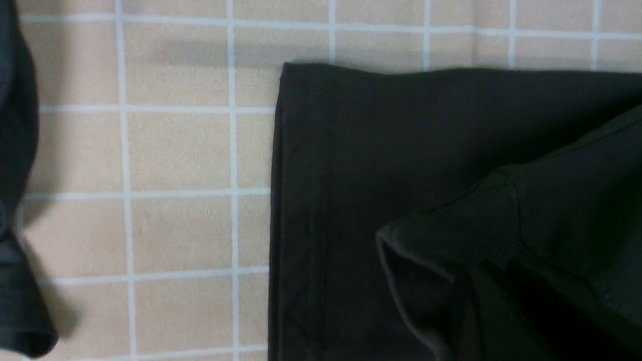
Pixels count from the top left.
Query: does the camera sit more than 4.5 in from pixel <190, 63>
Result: Yes
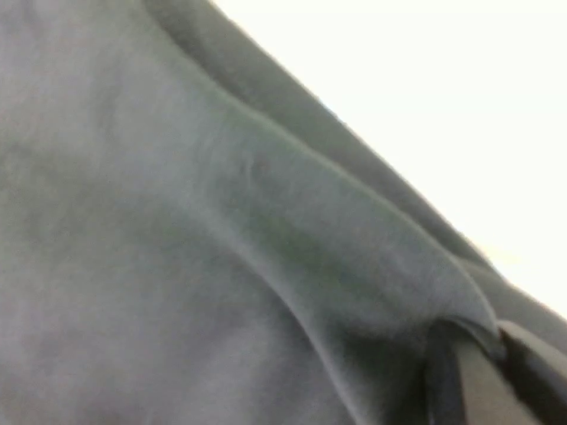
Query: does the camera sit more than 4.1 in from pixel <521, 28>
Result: Yes
